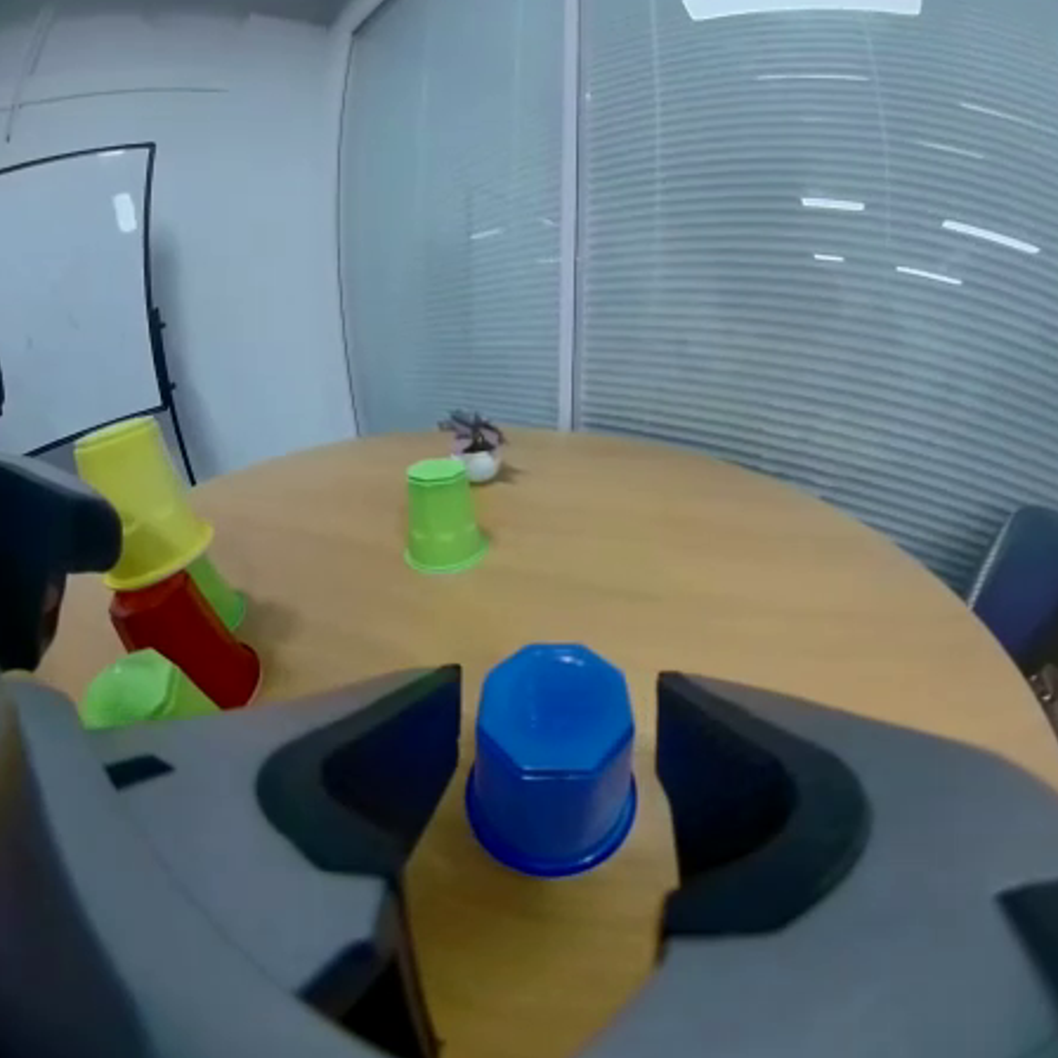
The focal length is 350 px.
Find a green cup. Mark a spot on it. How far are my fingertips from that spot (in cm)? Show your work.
Where the fingertips would meet: at (533, 661), depth ~ 10.7 cm
Green cup: at (447, 541), depth ~ 27.9 cm
Ahead = object depth - fingertip depth = 27.9 - 10.7 = 17.2 cm
Right of the fingertips ~ -8.0 cm
Down from the fingertips ~ -1.5 cm
Total distance = sqrt(ahead**2 + right**2 + down**2) = sqrt(17.2**2 + (-8.0)**2 + (-1.5)**2) = 19.0 cm
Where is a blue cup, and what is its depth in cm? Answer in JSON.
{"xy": [553, 778], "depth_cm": 7.2}
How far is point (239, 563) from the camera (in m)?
0.27
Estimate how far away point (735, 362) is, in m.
0.55
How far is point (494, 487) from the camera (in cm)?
44.3
